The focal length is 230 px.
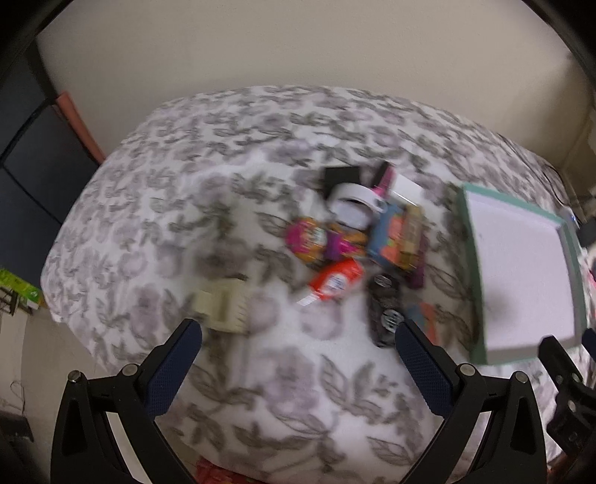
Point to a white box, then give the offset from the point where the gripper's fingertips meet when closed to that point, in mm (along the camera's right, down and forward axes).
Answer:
(406, 188), offset (130, -115, 111)

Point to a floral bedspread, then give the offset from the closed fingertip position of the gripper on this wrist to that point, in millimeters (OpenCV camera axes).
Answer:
[194,156], offset (-187, -215, 229)

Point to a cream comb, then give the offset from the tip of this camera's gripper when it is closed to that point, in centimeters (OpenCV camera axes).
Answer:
(224, 311), offset (-6.8, 1.7, 7.2)

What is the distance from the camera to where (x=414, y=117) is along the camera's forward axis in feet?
1.15

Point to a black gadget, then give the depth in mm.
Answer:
(386, 311), 188 mm

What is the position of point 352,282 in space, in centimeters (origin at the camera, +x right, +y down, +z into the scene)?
(5.5, 2.6, 22.0)

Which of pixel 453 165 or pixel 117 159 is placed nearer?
pixel 453 165

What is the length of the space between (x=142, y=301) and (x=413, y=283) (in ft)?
1.06

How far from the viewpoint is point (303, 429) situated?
16.9 cm

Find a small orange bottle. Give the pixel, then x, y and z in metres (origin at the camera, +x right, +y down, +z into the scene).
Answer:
(333, 283), at (0.034, 0.026, 0.211)

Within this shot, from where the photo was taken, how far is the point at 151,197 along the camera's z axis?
32.6 centimetres

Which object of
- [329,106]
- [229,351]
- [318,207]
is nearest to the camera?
[229,351]

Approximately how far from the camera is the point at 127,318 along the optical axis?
0.24m

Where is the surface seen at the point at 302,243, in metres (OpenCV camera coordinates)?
(0.005, -0.012, 0.222)

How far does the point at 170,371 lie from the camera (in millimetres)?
72

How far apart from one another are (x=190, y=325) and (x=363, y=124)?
0.40m

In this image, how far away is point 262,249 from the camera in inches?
10.14

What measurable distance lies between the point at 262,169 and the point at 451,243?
27.7cm

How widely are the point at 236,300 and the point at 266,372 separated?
0.247 feet

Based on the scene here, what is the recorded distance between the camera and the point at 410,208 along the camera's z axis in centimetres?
23.1

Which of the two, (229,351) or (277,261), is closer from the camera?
(229,351)

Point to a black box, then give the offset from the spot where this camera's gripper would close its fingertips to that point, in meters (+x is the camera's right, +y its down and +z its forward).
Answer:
(341, 177), offset (0.053, -0.128, 0.127)

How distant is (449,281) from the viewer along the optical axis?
21.5cm
